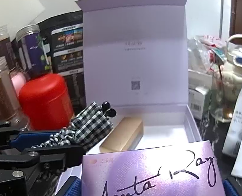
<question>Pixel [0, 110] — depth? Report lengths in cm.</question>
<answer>~26.5cm</answer>
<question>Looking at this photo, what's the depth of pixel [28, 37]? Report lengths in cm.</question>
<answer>~34.1cm</answer>
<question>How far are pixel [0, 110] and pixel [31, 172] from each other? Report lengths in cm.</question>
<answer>~22.8cm</answer>
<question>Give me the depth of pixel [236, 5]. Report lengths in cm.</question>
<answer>~270.3cm</answer>
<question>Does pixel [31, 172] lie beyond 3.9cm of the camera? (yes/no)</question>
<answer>Yes</answer>
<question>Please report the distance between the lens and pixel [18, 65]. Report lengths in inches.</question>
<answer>~14.2in</answer>
